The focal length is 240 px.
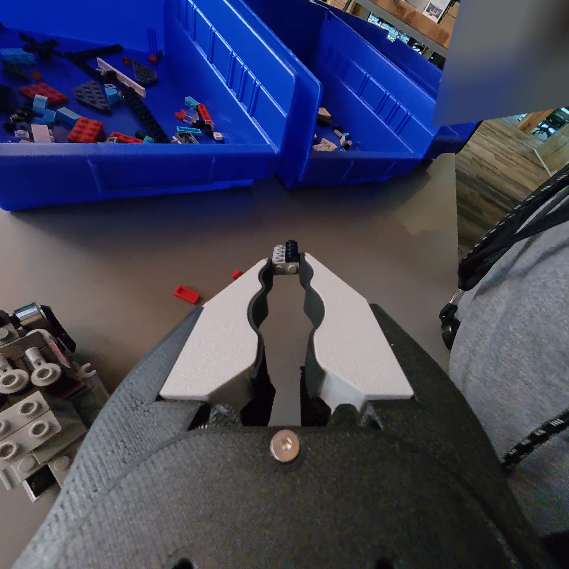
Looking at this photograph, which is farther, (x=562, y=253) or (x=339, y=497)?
(x=562, y=253)

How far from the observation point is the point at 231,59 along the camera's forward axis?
225mm

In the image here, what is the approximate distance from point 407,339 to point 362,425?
0.106 feet

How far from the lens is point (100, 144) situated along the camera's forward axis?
14.6cm

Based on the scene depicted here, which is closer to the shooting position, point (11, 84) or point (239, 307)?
point (239, 307)

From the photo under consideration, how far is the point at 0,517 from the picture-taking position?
96mm

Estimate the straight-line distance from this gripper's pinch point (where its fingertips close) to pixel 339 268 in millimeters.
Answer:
100

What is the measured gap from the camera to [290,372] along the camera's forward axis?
16.7cm

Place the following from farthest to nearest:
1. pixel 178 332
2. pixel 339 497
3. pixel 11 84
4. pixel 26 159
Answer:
pixel 11 84
pixel 26 159
pixel 178 332
pixel 339 497

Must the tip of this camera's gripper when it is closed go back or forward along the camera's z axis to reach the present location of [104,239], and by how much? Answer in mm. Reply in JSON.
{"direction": "forward", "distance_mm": 19}

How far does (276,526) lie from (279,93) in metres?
0.247

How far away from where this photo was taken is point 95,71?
254 millimetres

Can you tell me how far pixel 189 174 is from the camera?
0.182m

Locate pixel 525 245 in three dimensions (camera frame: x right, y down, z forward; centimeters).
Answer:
(22.4, -3.6, 22.2)

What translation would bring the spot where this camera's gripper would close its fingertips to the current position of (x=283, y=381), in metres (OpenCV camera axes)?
(-0.001, 0.082, 0.009)

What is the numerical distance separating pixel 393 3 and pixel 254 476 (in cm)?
159.8

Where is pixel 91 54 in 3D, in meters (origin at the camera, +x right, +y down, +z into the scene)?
(-0.217, -0.259, 0.269)

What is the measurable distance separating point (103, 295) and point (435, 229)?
39.3 centimetres

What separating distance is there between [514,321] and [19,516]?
0.901 feet

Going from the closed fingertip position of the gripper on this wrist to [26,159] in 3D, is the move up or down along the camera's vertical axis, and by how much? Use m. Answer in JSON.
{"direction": "up", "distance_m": 0.050}

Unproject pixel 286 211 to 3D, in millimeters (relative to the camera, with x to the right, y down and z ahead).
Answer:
(2, -78, 254)

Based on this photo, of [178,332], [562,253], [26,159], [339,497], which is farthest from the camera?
[562,253]

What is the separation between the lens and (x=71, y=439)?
0.099 m

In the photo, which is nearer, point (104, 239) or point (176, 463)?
point (176, 463)

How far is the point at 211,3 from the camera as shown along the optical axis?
227 mm

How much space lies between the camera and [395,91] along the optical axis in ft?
1.063

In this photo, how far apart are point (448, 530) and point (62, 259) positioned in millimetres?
214
